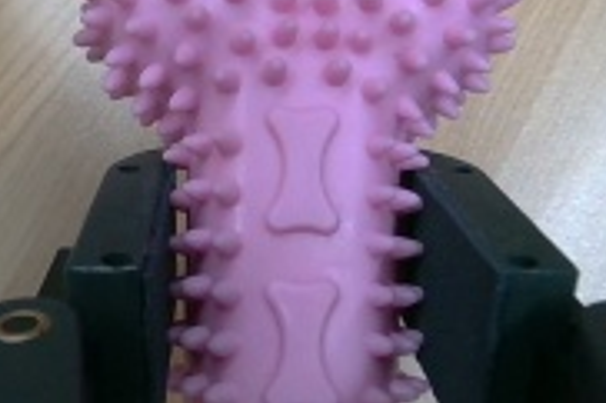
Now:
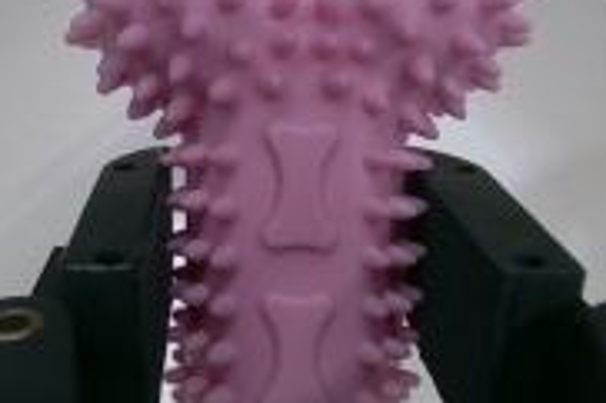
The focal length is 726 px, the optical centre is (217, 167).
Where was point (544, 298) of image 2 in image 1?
on the gripper
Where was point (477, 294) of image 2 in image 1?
on the gripper
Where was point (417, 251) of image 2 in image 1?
on the gripper
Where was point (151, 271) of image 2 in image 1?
on the gripper
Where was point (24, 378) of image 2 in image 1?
on the gripper
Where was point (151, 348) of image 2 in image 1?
on the gripper
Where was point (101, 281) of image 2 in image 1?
on the gripper
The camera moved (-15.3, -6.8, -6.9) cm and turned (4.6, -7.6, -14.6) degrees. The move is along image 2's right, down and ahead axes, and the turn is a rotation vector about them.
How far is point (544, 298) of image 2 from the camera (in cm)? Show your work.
In image 1: it moves with the camera, so can't triangulate
Depth ~ 7.2 cm
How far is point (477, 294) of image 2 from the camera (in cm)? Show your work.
In image 1: it moves with the camera, so can't triangulate
Depth ~ 7.6 cm
